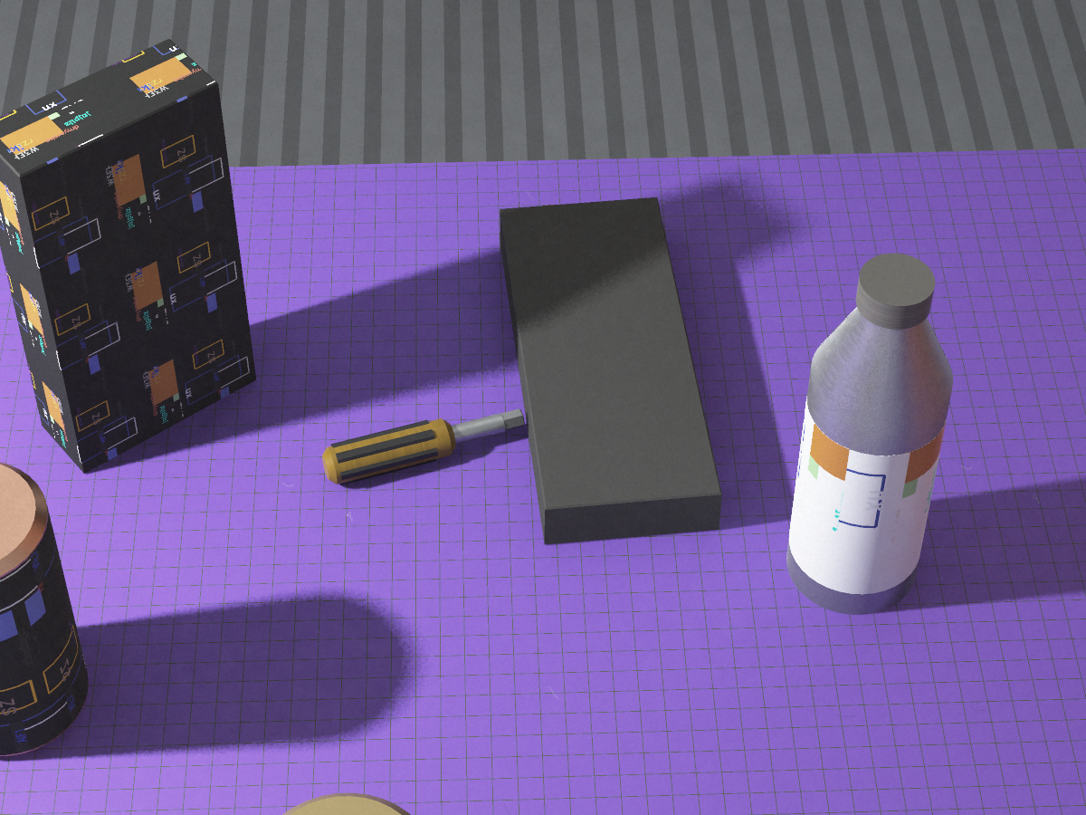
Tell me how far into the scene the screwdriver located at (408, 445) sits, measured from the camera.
1074 mm
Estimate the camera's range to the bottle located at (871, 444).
946 mm
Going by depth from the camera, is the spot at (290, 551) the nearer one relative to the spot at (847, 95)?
yes
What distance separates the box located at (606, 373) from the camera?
1092 mm
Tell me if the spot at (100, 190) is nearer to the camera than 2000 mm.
yes
